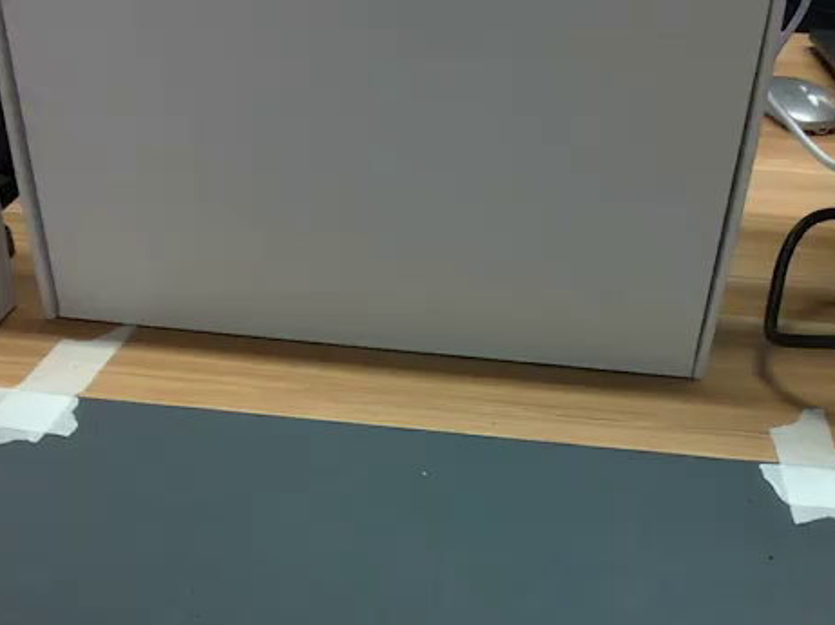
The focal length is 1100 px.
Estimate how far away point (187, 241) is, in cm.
55.7
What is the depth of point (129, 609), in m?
0.412
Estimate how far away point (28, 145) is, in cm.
53.4
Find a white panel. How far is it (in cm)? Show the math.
Position in the image: (386, 174)
Endpoints: (22, 189), (747, 189)
Size in the image = 747 − 22 = 725 px
Real size ≈ 35.3 cm
Distance from the camera = focal length × real size ÷ size in the image = 1100 × 35.3 ÷ 725 = 53.6 cm
